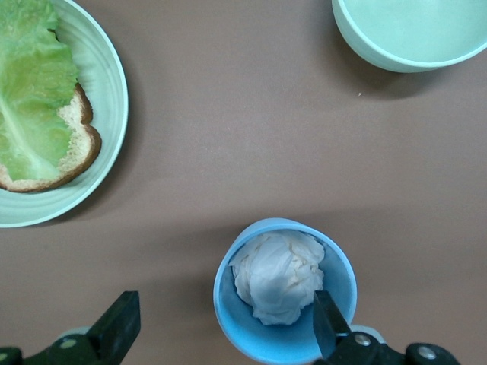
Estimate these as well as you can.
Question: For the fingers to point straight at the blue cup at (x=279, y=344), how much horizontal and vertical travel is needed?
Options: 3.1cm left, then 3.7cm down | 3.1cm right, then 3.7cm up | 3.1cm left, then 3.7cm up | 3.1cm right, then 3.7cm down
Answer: 3.1cm right, then 3.7cm down

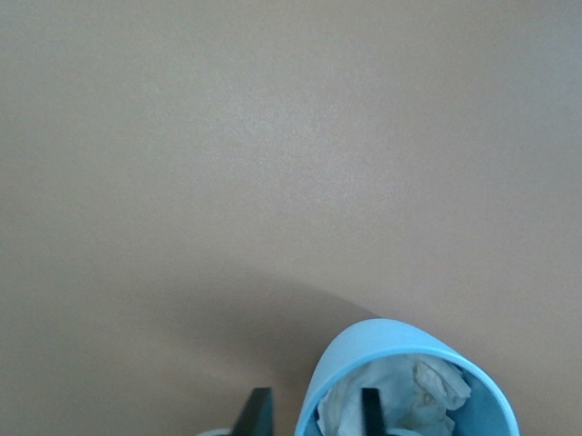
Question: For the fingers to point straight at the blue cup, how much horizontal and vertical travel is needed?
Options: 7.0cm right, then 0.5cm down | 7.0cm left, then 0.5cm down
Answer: 7.0cm right, then 0.5cm down

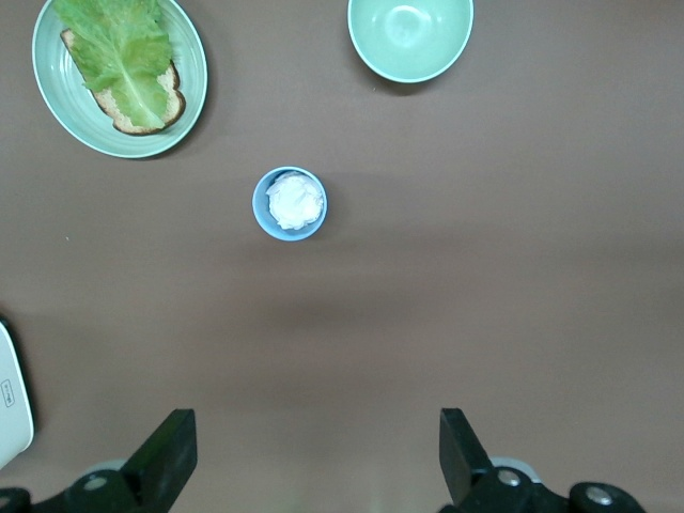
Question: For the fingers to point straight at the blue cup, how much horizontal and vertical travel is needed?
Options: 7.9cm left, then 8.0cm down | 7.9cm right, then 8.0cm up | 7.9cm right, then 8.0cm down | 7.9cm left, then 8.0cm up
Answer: 7.9cm left, then 8.0cm up

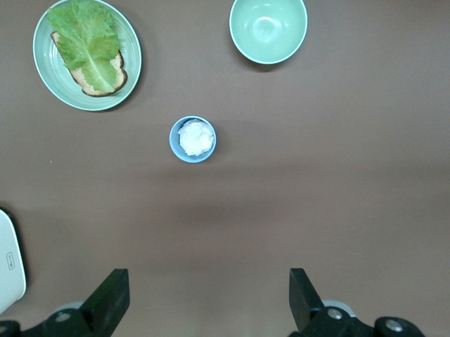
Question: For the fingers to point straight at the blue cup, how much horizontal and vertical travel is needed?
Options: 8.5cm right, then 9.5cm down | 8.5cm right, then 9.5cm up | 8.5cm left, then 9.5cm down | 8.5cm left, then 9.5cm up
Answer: 8.5cm left, then 9.5cm up

